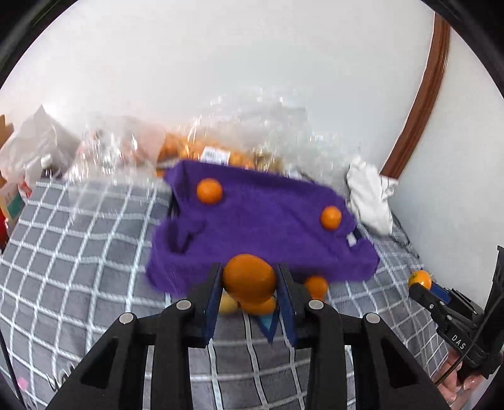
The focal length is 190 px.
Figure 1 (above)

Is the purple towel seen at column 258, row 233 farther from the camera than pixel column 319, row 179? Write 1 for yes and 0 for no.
0
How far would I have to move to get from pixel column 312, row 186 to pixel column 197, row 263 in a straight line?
30.5 centimetres
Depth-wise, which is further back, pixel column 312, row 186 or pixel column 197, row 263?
pixel column 312, row 186
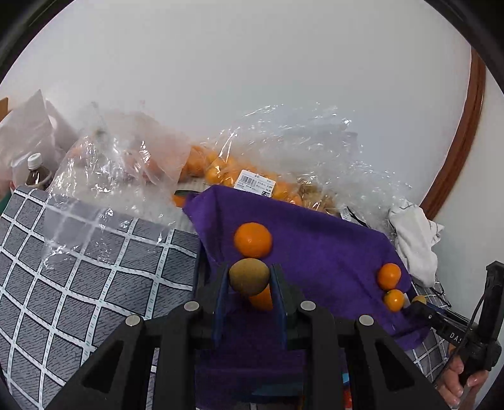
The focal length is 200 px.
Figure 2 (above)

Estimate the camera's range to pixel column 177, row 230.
20.2 centimetres
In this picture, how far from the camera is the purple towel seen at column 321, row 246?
26.9 centimetres
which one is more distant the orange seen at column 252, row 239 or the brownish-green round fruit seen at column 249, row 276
the orange
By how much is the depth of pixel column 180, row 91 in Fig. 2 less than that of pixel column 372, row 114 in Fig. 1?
16.2 centimetres
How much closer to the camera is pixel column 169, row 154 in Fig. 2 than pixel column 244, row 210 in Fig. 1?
8.2 centimetres
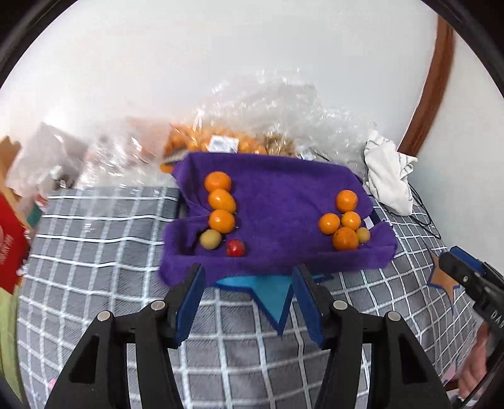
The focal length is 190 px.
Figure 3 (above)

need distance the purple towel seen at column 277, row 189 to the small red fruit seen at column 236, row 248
15.2 centimetres
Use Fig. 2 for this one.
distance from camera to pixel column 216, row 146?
31.2 centimetres
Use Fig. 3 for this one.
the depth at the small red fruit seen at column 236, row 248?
22.8 centimetres
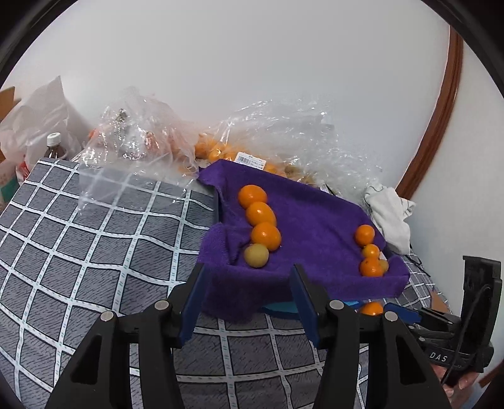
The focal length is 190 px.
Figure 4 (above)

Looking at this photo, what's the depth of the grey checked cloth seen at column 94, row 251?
13.2 centimetres
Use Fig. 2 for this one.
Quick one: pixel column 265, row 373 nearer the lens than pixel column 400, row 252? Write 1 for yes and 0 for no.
1
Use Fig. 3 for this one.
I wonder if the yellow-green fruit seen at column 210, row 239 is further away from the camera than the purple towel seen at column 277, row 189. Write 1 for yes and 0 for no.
0
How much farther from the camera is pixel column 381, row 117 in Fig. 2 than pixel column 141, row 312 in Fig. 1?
19.9 centimetres
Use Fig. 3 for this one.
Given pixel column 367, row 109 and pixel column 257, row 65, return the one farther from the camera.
pixel column 367, row 109
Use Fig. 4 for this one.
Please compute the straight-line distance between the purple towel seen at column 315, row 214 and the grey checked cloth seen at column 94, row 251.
33.6 centimetres
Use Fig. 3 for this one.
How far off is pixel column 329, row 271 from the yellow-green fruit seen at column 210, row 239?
16.1 centimetres
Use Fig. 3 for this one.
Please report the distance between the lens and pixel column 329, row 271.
23.9 centimetres
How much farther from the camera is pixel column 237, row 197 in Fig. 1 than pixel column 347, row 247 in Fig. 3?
8.8 centimetres
